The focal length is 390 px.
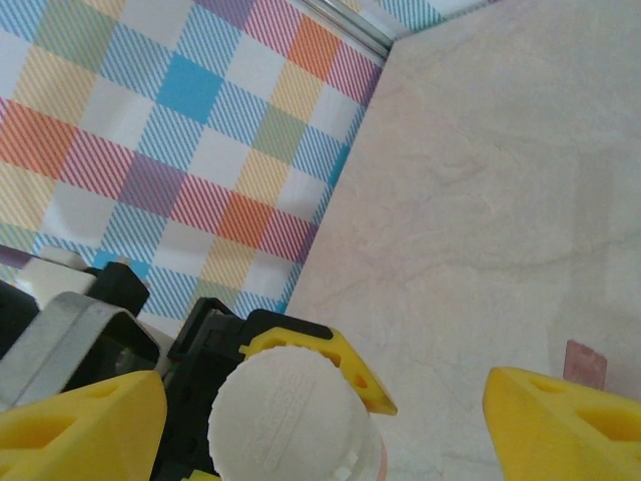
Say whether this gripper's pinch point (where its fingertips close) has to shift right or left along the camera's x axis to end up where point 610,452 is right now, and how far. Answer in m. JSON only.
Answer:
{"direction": "right", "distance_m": 0.041}

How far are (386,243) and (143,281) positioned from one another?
427 millimetres

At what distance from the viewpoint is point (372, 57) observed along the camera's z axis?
0.790 meters

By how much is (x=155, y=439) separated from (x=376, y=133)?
65.1cm

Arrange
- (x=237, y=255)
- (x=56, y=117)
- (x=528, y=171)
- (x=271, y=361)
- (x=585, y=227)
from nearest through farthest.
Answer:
(x=271, y=361) → (x=585, y=227) → (x=528, y=171) → (x=56, y=117) → (x=237, y=255)

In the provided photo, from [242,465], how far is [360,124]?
0.786 meters

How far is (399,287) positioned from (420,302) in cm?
4.5

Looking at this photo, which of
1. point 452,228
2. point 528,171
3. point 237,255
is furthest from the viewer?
point 237,255

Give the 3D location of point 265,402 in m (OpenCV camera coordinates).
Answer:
(-0.013, 0.041, 0.100)

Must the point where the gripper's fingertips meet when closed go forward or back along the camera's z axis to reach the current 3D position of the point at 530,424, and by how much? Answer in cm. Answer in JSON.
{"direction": "back", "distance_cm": 1.8}

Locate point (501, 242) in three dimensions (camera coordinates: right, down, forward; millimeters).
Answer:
(192, 0, 405)

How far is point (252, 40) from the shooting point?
0.687 m

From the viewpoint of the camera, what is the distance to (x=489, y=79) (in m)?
0.494

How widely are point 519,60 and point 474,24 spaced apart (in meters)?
0.132

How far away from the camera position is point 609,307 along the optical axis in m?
0.305

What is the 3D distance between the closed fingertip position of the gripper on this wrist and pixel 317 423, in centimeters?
1.1

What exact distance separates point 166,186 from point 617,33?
2.069ft

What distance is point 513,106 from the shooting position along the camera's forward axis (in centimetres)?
44.9

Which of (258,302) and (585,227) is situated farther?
(258,302)

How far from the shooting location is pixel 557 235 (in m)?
0.358

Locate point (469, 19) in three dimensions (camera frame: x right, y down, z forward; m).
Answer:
(0.223, -0.323, 0.567)

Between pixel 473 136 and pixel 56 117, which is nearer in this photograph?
pixel 473 136

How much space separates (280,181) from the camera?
76.3 centimetres

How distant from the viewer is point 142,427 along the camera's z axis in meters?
0.083

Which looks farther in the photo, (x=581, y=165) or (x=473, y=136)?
(x=473, y=136)

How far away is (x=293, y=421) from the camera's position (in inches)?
3.85

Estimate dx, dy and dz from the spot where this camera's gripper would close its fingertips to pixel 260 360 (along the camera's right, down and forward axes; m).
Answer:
(-0.016, -0.003, 0.014)
